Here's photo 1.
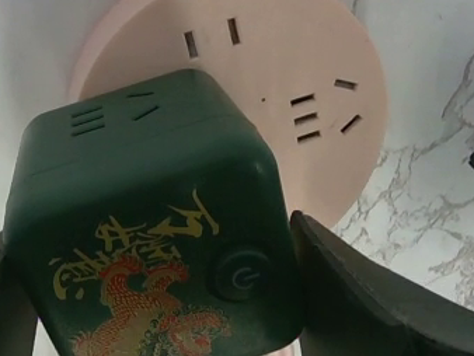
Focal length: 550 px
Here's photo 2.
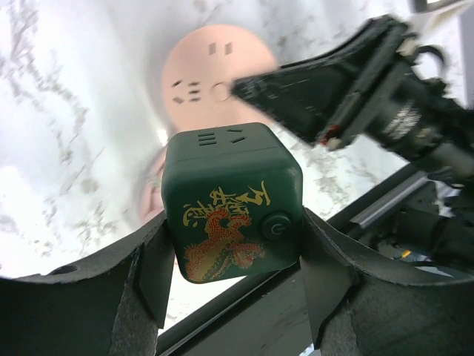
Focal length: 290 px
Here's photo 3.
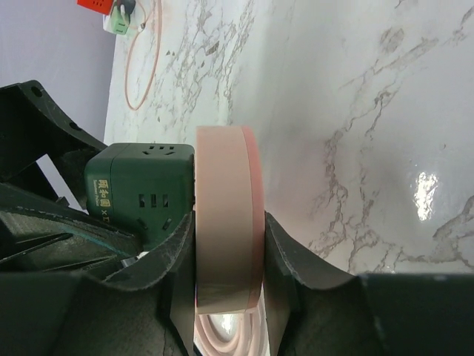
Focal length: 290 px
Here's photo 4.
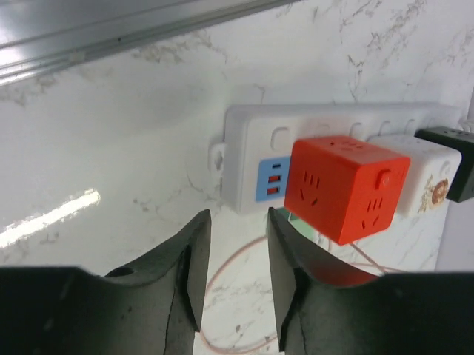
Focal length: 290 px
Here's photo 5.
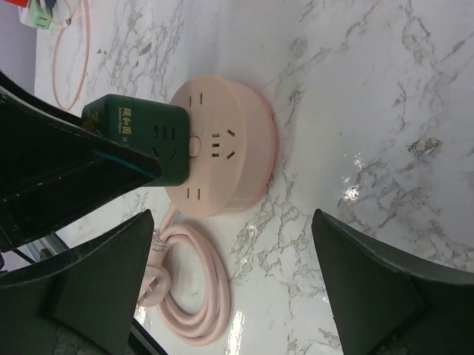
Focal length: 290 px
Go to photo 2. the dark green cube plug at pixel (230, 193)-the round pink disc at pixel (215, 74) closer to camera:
The dark green cube plug.
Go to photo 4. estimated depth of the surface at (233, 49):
20cm.
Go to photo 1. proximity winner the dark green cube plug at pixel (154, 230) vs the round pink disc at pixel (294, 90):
The dark green cube plug.
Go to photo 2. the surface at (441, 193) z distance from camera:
49cm.
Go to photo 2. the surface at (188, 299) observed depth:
31cm.
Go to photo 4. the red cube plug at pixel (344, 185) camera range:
18cm.
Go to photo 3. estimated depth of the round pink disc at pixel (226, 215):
11cm.
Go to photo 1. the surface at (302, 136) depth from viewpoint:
18cm.
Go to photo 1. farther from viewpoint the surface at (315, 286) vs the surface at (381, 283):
The surface at (315, 286).
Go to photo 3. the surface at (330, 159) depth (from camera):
18cm.
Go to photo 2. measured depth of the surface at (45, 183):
23cm.
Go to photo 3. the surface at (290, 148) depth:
20cm.
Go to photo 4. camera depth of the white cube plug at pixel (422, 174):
22cm.
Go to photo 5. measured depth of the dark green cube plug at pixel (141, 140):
18cm.
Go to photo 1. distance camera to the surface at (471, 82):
23cm.
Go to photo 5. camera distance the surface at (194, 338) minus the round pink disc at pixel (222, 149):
7cm.
